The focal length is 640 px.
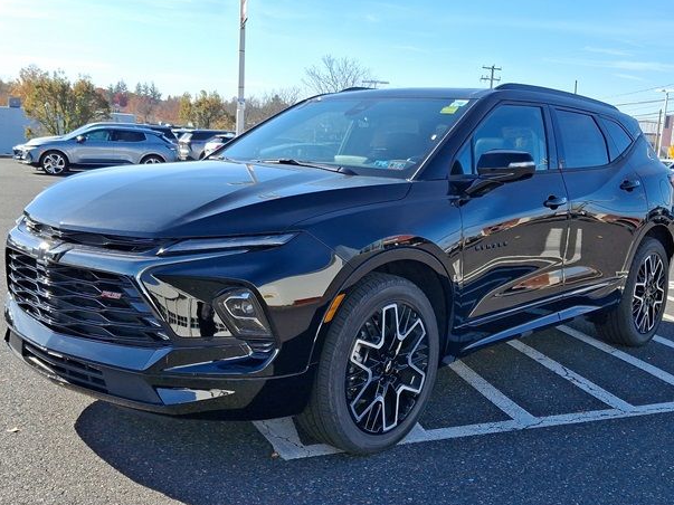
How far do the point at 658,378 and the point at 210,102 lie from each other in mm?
50460

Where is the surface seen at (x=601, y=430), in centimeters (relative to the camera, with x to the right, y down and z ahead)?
(151, 102, 366)

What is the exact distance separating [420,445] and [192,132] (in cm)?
2245

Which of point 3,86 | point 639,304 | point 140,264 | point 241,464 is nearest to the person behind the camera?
point 140,264

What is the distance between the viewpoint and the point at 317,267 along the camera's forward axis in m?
2.71

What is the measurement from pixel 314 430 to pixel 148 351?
0.88 meters

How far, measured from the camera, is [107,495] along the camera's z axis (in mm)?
2664

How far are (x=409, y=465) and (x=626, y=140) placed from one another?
343 centimetres

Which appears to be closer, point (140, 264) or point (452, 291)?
point (140, 264)

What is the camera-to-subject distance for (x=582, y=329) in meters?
5.82

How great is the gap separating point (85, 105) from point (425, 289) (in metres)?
35.2

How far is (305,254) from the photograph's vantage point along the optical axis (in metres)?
2.69

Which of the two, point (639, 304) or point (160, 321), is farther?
point (639, 304)

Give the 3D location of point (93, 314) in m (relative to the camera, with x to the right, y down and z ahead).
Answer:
(-1.02, 0.26, 2.68)

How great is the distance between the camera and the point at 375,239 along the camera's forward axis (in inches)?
116

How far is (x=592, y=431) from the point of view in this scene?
11.9 ft

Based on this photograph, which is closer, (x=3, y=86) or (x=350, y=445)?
(x=350, y=445)

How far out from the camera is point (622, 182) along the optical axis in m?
4.77

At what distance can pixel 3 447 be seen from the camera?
3017mm

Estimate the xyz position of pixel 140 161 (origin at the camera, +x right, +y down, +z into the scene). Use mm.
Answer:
(-6136, -2841, 19931)

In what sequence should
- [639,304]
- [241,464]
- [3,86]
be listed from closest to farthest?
[241,464] < [639,304] < [3,86]

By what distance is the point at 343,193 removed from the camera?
9.86ft

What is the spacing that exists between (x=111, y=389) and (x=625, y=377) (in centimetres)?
361
